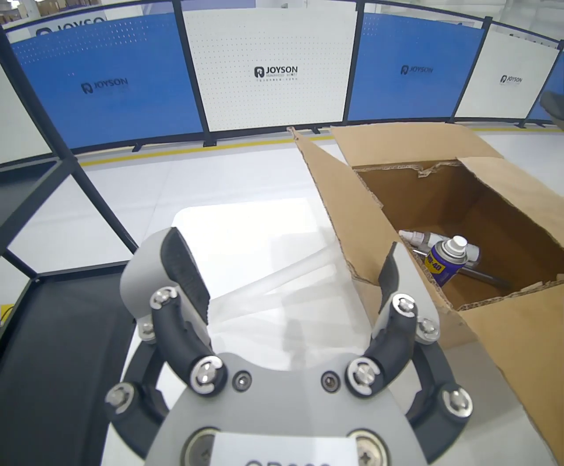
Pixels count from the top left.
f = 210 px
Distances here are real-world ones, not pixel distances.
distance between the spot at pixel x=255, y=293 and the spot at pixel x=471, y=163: 16.7 inches
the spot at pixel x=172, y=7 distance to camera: 56.6 inches
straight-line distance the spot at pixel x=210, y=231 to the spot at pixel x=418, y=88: 113.6 inches
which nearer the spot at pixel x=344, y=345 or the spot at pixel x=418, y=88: the spot at pixel x=344, y=345
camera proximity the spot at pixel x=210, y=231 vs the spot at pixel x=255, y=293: the spot at pixel x=255, y=293
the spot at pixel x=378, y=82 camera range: 83.7 inches
